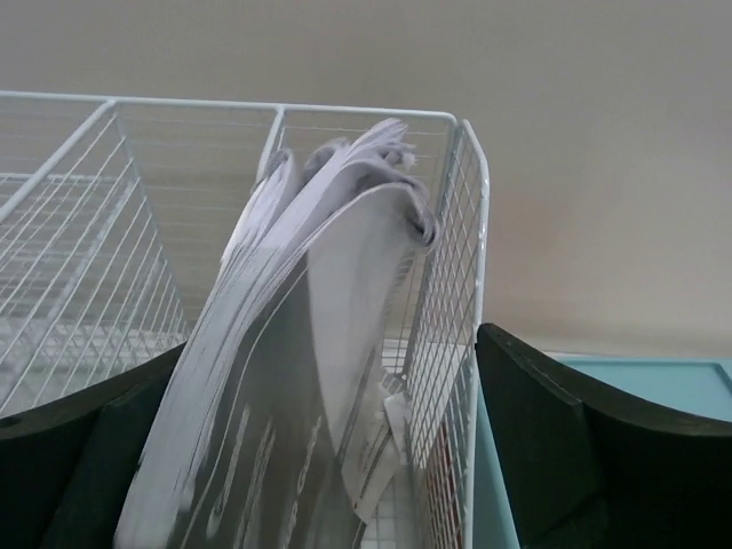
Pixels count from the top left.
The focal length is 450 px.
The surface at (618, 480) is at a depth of 65 mm.
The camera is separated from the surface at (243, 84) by 281 mm.
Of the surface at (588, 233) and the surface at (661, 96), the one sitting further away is the surface at (588, 233).
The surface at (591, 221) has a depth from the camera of 347 mm.
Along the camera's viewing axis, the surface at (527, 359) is 108 mm out.
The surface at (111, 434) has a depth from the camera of 82 mm.
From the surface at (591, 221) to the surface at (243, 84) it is 271 mm.
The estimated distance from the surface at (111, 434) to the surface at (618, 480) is 85 mm.
